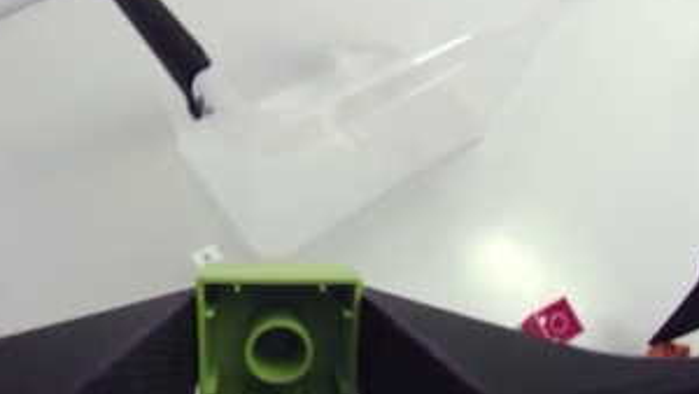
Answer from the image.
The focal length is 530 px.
> Need to know if the spot at pixel 408,131 is further from the camera than the lime brick at pixel 278,339.
yes
> Give the depth of the spot at pixel 502,176 relative to the camera. Use a full sentence.
The distance between the lens and the spot at pixel 502,176 is 425mm.
> Seen from the camera, which is farther off, the spot at pixel 609,103 or the spot at pixel 31,243? Use a full sentence.
Between the spot at pixel 609,103 and the spot at pixel 31,243, the one lying at greater depth is the spot at pixel 609,103.
